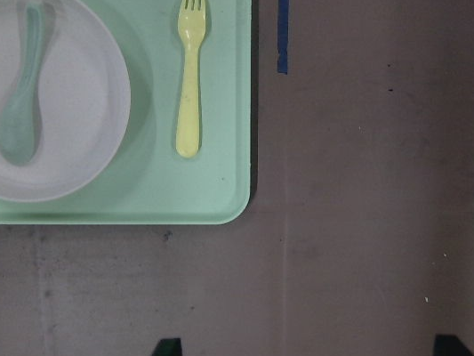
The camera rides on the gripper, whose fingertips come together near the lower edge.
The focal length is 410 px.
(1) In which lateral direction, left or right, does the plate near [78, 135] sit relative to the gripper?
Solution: Left, I think.
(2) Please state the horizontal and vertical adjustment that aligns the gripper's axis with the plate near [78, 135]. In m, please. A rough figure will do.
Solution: The gripper should go 0.20m left and 0.10m up.
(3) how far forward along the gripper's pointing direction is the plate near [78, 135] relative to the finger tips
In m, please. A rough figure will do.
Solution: Approx. 0.25m.
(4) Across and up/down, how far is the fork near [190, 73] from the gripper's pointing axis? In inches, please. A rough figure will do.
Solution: It's 4in left and 6in up.
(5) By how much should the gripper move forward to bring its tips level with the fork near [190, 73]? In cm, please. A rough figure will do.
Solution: Around 24cm forward.
